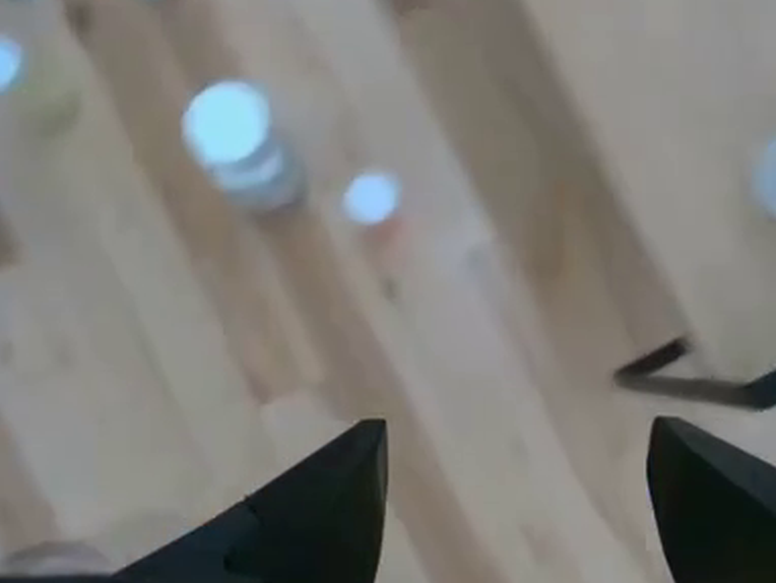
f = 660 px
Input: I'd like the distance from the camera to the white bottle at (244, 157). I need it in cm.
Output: 32.1cm.
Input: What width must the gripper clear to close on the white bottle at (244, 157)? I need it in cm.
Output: 3.8cm.
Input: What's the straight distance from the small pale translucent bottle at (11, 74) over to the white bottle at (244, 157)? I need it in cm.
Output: 13.7cm.
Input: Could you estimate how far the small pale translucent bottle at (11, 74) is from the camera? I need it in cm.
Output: 33.8cm.
